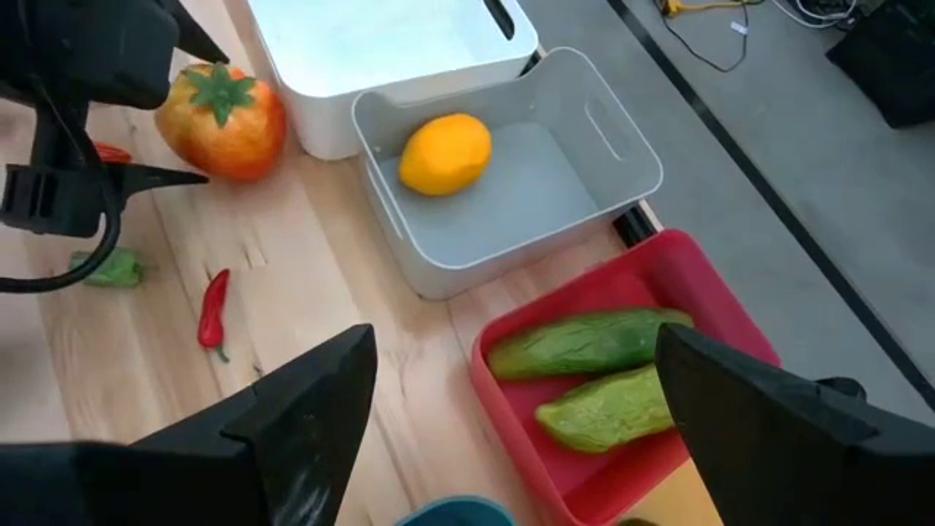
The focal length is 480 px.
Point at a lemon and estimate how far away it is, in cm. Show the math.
Location: (446, 152)
Edges: (401, 154), (490, 154)
Size in pixels = 490 - 401 = 89 px
Actual size ≈ 6.6 cm
Distance = focal length * actual size / size in pixels = 480 * 6.6 / 89 = 35.6 cm
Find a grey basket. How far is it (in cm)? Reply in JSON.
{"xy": [585, 176], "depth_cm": 41.2}
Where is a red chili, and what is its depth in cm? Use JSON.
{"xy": [214, 310], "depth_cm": 30.4}
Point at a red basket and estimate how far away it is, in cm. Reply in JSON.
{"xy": [701, 294], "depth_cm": 34.5}
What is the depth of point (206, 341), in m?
0.295
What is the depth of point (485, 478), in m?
0.308
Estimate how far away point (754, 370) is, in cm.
8.0
